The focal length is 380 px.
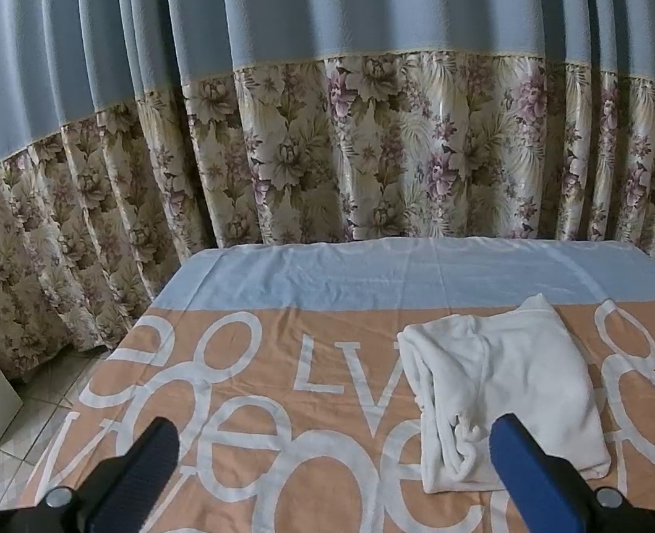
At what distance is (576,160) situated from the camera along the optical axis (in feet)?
2.464

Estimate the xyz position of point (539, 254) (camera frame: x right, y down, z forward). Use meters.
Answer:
(0.420, -0.033, 0.675)

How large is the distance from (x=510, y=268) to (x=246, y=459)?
0.546 m

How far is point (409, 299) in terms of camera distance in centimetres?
58.4

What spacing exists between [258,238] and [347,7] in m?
0.670

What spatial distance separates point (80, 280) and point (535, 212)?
1.471 m

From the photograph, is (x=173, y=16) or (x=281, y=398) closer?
(x=281, y=398)

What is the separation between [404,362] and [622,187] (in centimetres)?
83.1

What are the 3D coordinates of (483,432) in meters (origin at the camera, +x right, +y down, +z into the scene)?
(0.153, 0.159, 0.323)

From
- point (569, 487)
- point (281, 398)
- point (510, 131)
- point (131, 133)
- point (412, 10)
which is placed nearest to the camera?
point (569, 487)

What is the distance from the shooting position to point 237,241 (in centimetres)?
105.2

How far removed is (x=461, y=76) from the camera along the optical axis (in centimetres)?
74.3

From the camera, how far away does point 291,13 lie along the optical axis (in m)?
0.767

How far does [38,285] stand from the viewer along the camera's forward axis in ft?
4.239

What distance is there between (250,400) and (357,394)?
0.423 feet

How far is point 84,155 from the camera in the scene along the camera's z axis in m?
0.939

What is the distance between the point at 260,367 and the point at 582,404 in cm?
39.4

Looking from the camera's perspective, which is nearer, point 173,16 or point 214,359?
point 214,359

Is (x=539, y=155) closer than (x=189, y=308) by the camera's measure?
No

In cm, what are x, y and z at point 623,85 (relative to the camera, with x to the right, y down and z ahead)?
(73.5, -48.5, 66.1)

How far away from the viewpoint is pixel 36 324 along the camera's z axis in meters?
1.311

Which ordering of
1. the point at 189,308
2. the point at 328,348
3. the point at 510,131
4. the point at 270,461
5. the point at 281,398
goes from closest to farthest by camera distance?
1. the point at 270,461
2. the point at 281,398
3. the point at 328,348
4. the point at 189,308
5. the point at 510,131

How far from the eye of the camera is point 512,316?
46.2cm
